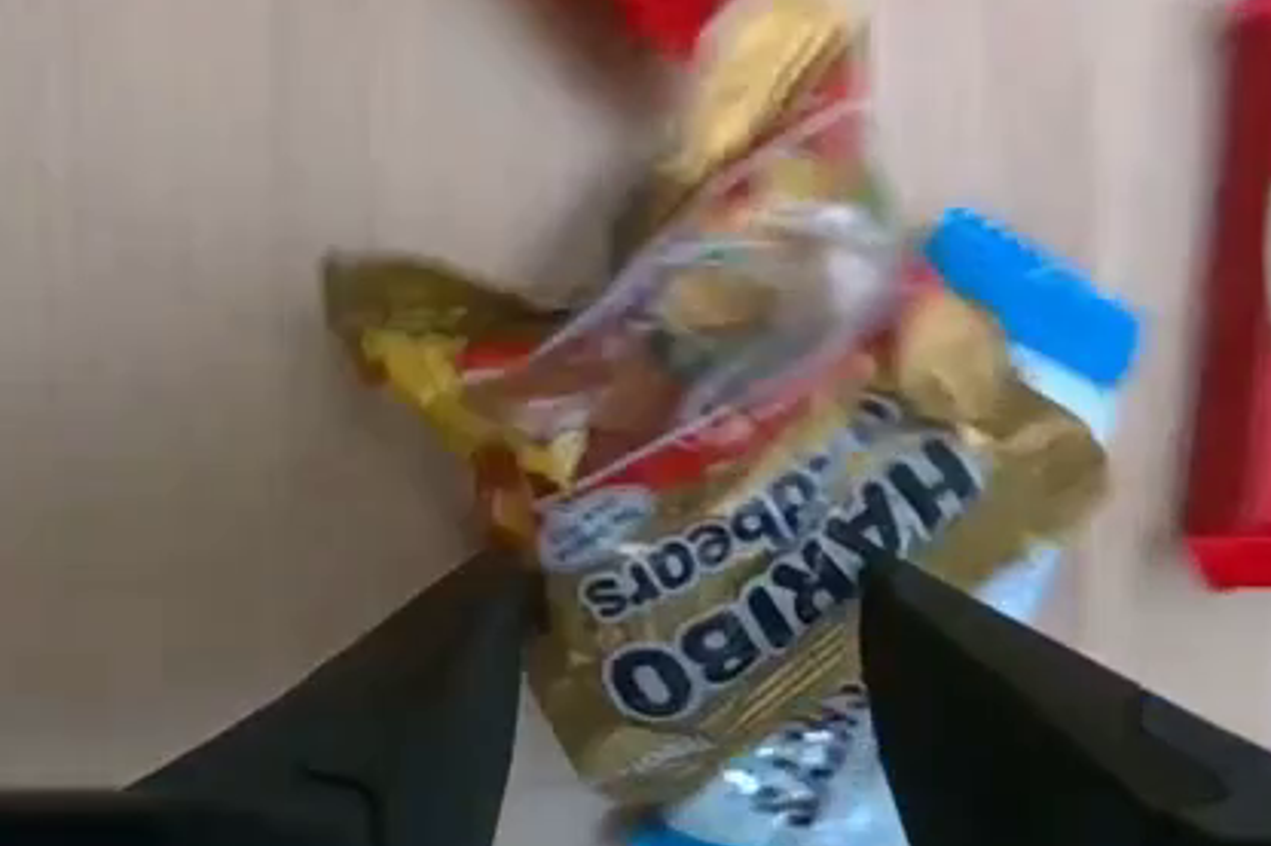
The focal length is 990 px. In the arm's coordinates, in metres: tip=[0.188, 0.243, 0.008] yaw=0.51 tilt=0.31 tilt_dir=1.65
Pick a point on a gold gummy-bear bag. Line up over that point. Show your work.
Gold gummy-bear bag: pixel (771, 505)
Where the gripper would land: (707, 588)
Gap right in the picture ≈ 0.006 m
Gap up in the picture ≈ 0.009 m
Picture right, in the arm's axes = (cos(yaw), sin(yaw)) = (cos(0.51), sin(0.51)) = (0.873, 0.488)
Picture up, in the arm's axes = (-sin(yaw), cos(yaw)) = (-0.488, 0.873)
Move = gap right × picture right + gap up × picture up = 0.006 × (0.873, 0.488) + 0.009 × (-0.488, 0.873) = (0.001, 0.011) m
New position = tip + move = (0.188, 0.243) + (0.001, 0.011) = (0.189, 0.254) m
Length of the move = √(0.001² + 0.011²) = 0.011 m
Lined up before the move (within 0.02 m)? 0.011 < 0.02, so yes
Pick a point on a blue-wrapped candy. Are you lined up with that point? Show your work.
Blue-wrapped candy: pixel (1031, 294)
Where the gripper would land: (707, 588)
Gap right in the picture ≈ 0.043 m
Gap up in the picture ≈ 0.033 m
Picture right, in the arm's axes = (cos(yaw), sin(yaw)) = (cos(0.51), sin(0.51)) = (0.873, 0.488)
Picture up, in the arm's axes = (-sin(yaw), cos(yaw)) = (-0.488, 0.873)
Move = gap right × picture right + gap up × picture up = 0.043 × (0.873, 0.488) + 0.033 × (-0.488, 0.873) = (0.021, 0.050) m
New position = tip + move = (0.188, 0.243) + (0.021, 0.050) = (0.209, 0.293) m
Length of the move = √(0.021² + 0.050²) = 0.054 m
Lined up (within 0.02 m)? 0.054 ≥ 0.02, so no
